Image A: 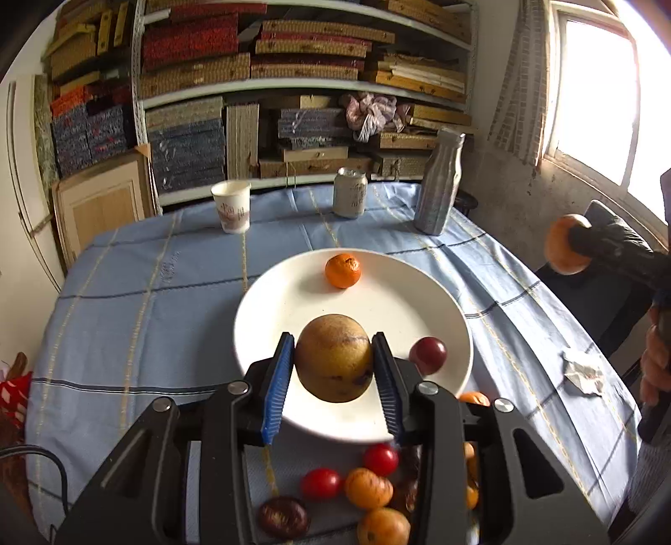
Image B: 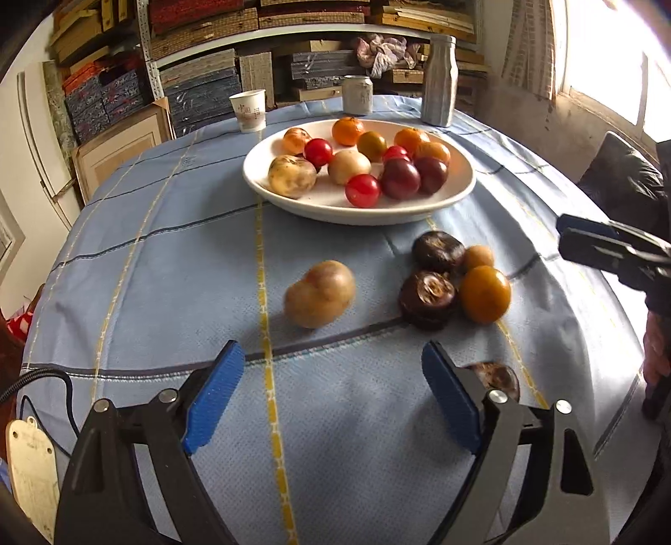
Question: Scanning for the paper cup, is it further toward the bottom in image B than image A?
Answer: No

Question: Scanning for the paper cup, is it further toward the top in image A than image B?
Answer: No

